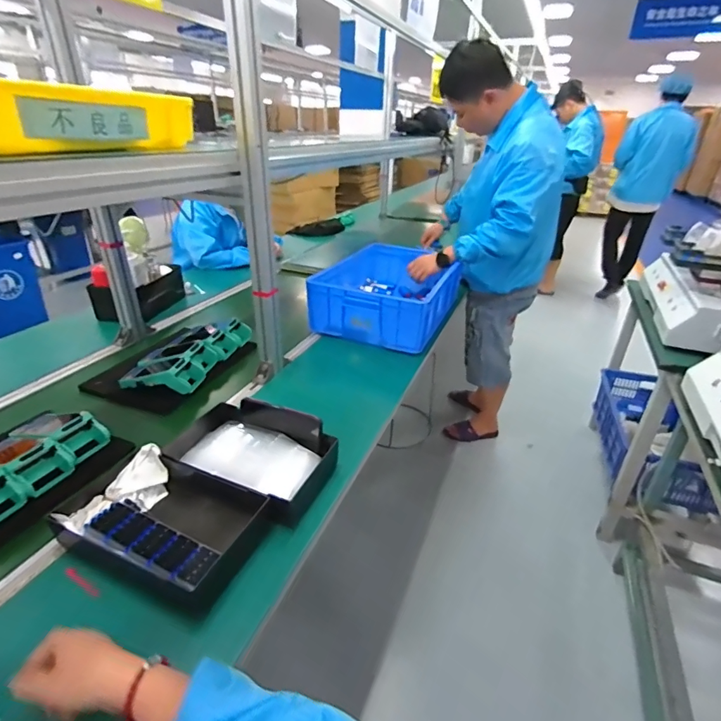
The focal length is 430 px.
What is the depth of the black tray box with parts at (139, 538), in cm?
61.7
